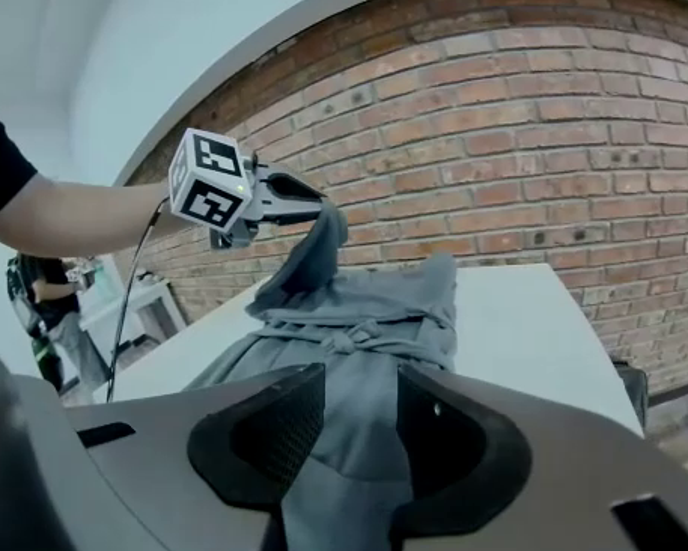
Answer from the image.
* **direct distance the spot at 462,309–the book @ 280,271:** No book in view
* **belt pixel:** 353,337
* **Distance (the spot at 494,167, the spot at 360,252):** 410 millimetres
